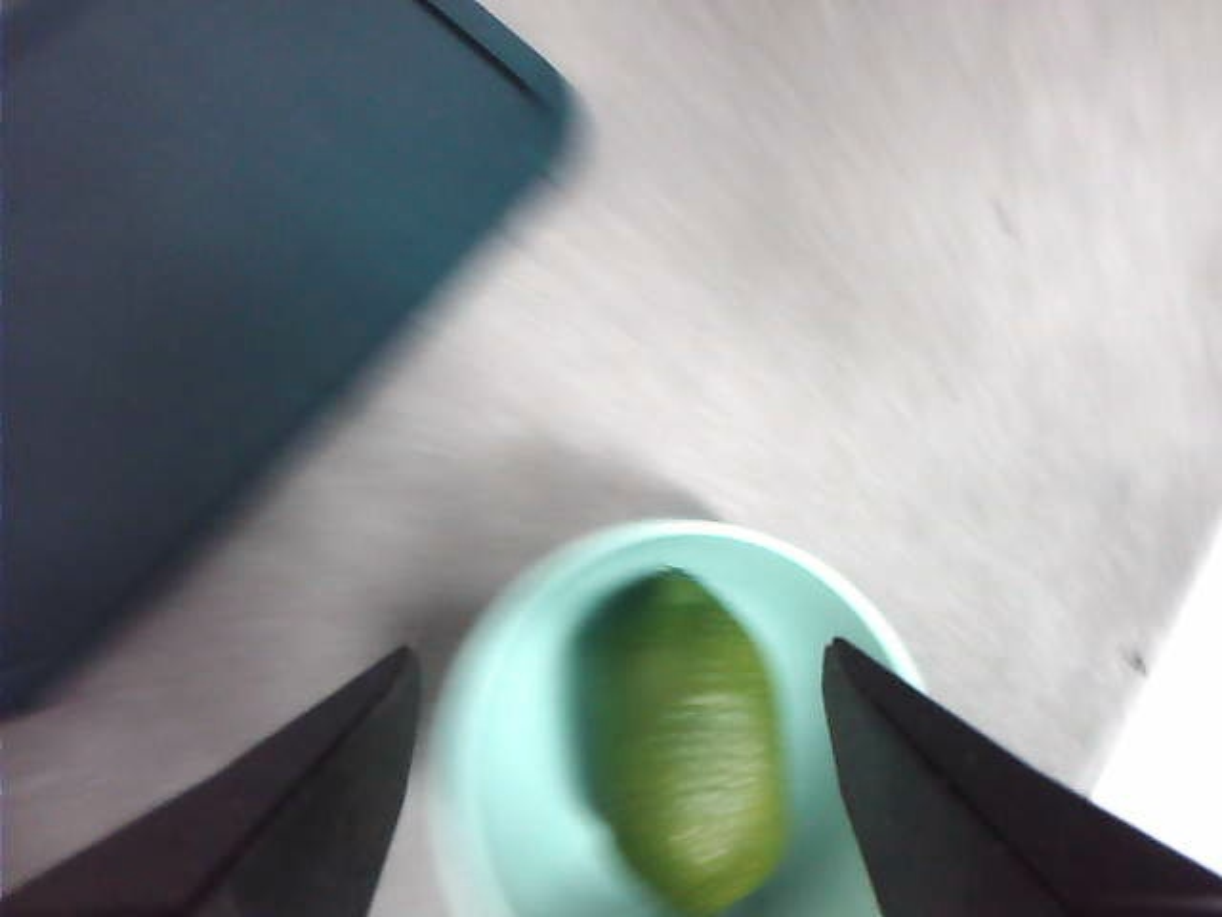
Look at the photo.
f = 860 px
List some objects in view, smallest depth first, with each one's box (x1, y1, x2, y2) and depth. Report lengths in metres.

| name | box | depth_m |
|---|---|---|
| green avocado | [582, 571, 787, 917] | 0.215 |
| dark teal tray | [0, 0, 567, 707] | 0.275 |

